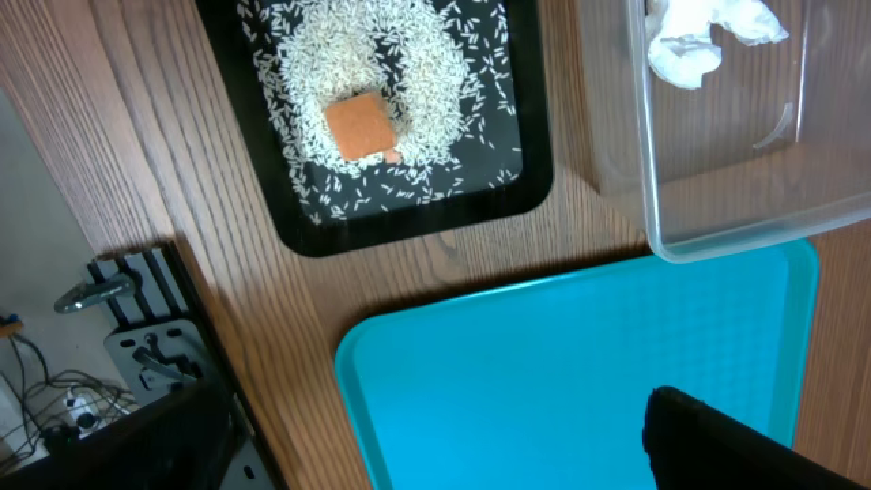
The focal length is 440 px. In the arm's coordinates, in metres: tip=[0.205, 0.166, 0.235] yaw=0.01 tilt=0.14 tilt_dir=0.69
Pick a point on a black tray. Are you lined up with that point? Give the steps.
Black tray: pixel (306, 233)
Spot straight below the gripper: (399, 173)
Gap right in the image: about -0.068 m
Gap up in the image: about -0.043 m
Image right, in the arm's axes = (cos(yaw), sin(yaw)) = (cos(0.01), sin(0.01)) = (1.000, 0.010)
Image up, in the arm's axes = (-sin(yaw), cos(yaw)) = (-0.010, 1.000)
Move = gap right * image right + gap up * image up = -0.068 * (1.000, 0.010) + (-0.043) * (-0.010, 1.000) = (-0.068, -0.044) m
Target = tip + move = (0.205, 0.166) + (-0.068, -0.044) = (0.137, 0.122) m
Distance to move = sqrt((-0.068)^2 + (-0.044)^2) = 0.081 m
Lined up (within 0.02 m)? 0.081 >= 0.02, so no
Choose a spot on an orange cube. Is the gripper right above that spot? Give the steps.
Orange cube: pixel (359, 128)
Spot straight below the gripper: (399, 173)
Gap right in the image: about -0.025 m
Gap up in the image: about 0.034 m
Image right, in the arm's axes = (cos(yaw), sin(yaw)) = (cos(0.01), sin(0.01)) = (1.000, 0.010)
Image up, in the arm's axes = (-sin(yaw), cos(yaw)) = (-0.010, 1.000)
Move = gap right * image right + gap up * image up = -0.025 * (1.000, 0.010) + 0.034 * (-0.010, 1.000) = (-0.025, 0.034) m
Target = tip + move = (0.205, 0.166) + (-0.025, 0.034) = (0.180, 0.200) m
Distance to move = sqrt((-0.025)^2 + 0.034^2) = 0.042 m
Lined up (within 0.02 m)? 0.042 >= 0.02, so no
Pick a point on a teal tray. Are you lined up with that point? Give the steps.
Teal tray: pixel (572, 368)
Spot straight below the gripper: (399, 173)
Gap right in the image: about 0.152 m
Gap up in the image: about -0.179 m
Image right, in the arm's axes = (cos(yaw), sin(yaw)) = (cos(0.01), sin(0.01)) = (1.000, 0.010)
Image up, in the arm's axes = (-sin(yaw), cos(yaw)) = (-0.010, 1.000)
Move = gap right * image right + gap up * image up = 0.152 * (1.000, 0.010) + (-0.179) * (-0.010, 1.000) = (0.154, -0.177) m
Target = tip + move = (0.205, 0.166) + (0.154, -0.177) = (0.359, -0.011) m
Distance to move = sqrt(0.154^2 + (-0.177)^2) = 0.235 m
Lined up (within 0.02 m)? 0.235 >= 0.02, so no
